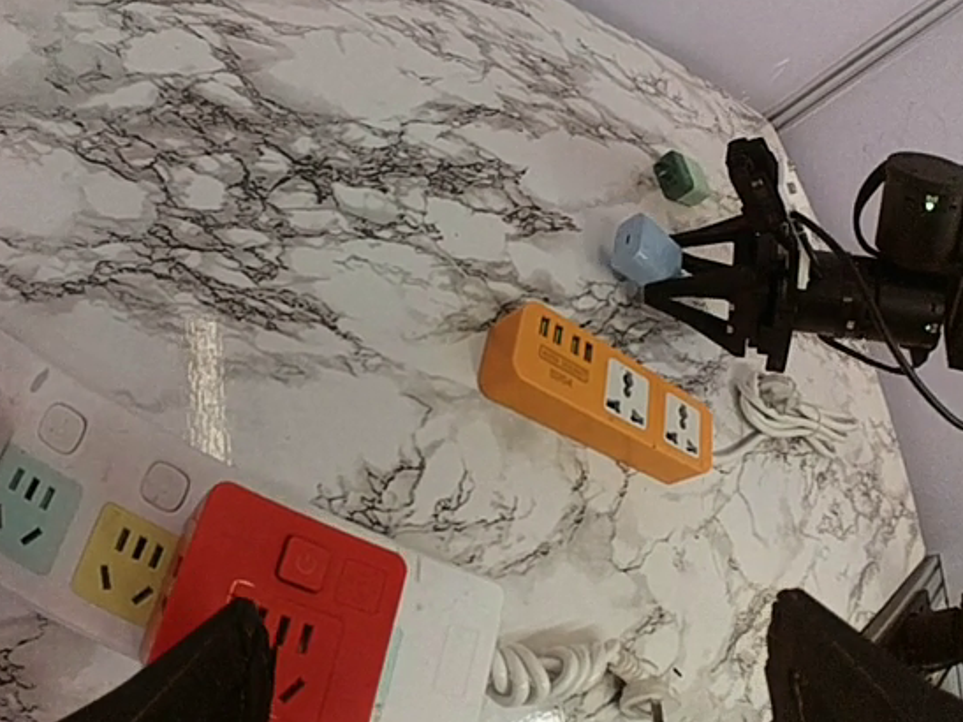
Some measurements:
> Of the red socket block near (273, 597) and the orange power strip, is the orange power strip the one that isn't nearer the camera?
Yes.
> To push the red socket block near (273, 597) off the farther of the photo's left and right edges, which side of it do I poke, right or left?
Left.
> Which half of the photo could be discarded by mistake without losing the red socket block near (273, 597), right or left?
Right.
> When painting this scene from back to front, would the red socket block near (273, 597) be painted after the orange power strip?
Yes.
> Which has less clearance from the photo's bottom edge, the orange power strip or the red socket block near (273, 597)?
The red socket block.
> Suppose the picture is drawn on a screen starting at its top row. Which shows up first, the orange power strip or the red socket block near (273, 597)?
The orange power strip.
